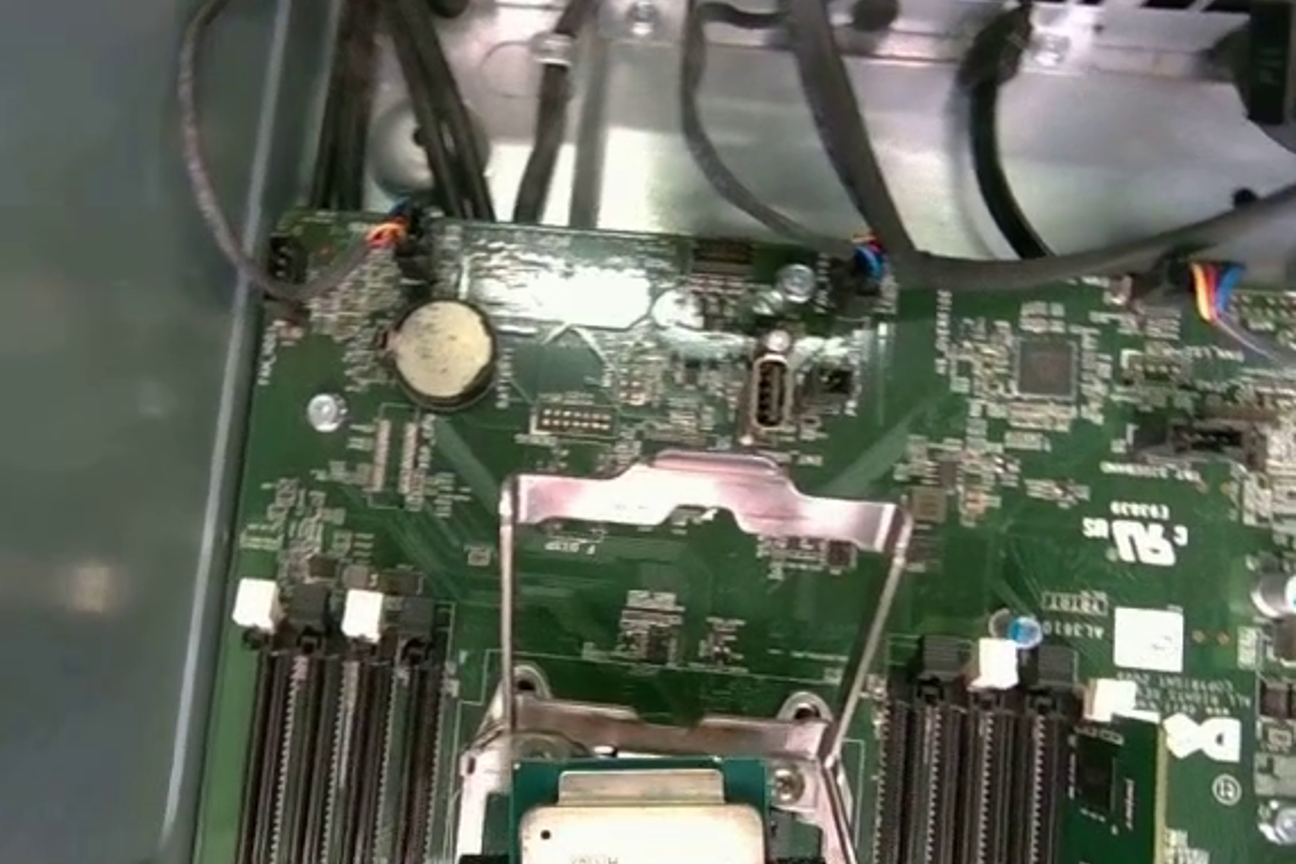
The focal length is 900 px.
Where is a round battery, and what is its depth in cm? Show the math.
Location: (439, 349)
Edges: (401, 381), (487, 319)
Apparent span = sqrt((487 - 401)^2 + (381 - 319)^2) = 106 px
True span ≈ 2.1 cm
Depth = focal length * true span / apparent span = 900 * 2.1 / 106 = 17.8 cm
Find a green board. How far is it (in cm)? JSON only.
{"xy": [595, 419], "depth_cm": 18.3}
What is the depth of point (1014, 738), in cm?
17.0
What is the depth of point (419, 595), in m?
0.167
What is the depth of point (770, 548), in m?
0.178
